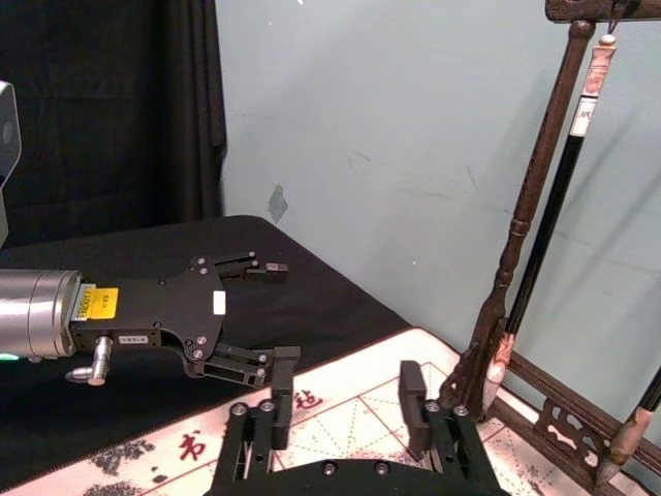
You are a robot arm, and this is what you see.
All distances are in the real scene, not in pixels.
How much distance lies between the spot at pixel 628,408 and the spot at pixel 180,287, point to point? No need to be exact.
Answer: approx. 36 centimetres
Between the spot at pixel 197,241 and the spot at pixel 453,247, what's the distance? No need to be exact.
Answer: approx. 41 centimetres
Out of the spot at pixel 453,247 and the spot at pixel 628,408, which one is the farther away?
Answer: the spot at pixel 453,247
